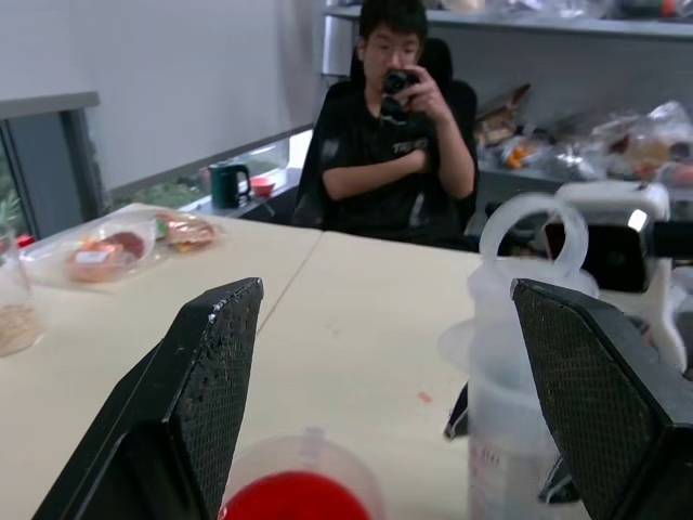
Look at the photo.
the spot at x=61, y=153 observed depth (cm): 91.9
the spot at x=545, y=248 observed depth (cm): 20.3
the spot at x=86, y=179 observed depth (cm): 93.8
the spot at x=363, y=70 observed depth (cm): 101.3
the spot at x=611, y=485 observed depth (cm): 6.7
the spot at x=361, y=101 observed depth (cm): 101.5
sensor-to-spot at x=201, y=242 distance (cm): 64.6
d(the spot at x=86, y=179, the spot at x=61, y=153) (cm): 7.1
